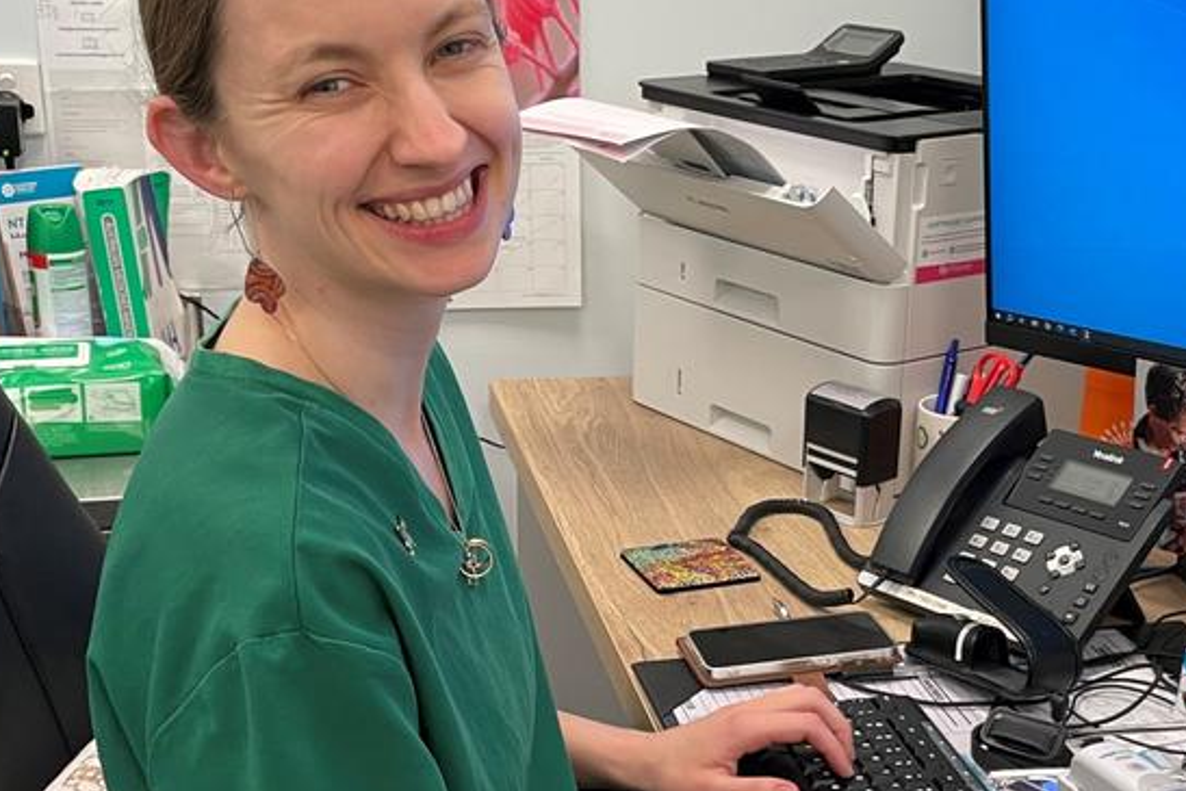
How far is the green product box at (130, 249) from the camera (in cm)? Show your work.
Opposite edges: (120, 169), (139, 338)
Real size across the line of sight ~ 19.7 cm
Size in the image = sqrt((139 - 120)**2 + (338 - 169)**2) = 170 px
Focal length ~ 1680 px
Depth = focal length * real size / size in the image = 1680 * 19.7 / 170 = 194.7 cm
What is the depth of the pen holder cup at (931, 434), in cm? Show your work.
Opposite edges: (956, 413), (912, 465)
Real size across the line of sight ~ 6.5 cm
Size in the image = sqrt((956 - 912)**2 + (465 - 413)**2) = 68 px
Depth = focal length * real size / size in the image = 1680 * 6.5 / 68 = 160.6 cm
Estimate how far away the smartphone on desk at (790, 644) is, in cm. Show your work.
Opposite edges: (681, 657), (892, 640)
Real size across the line of sight ~ 16.4 cm
Size in the image = sqrt((892 - 681)**2 + (657 - 640)**2) = 212 px
Depth = focal length * real size / size in the image = 1680 * 16.4 / 212 = 130.0 cm
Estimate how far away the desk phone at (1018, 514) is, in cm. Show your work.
Opposite edges: (1034, 395), (916, 638)
Real size across the line of sight ~ 22.8 cm
Size in the image = sqrt((1034 - 916)**2 + (638 - 395)**2) = 270 px
Depth = focal length * real size / size in the image = 1680 * 22.8 / 270 = 141.9 cm
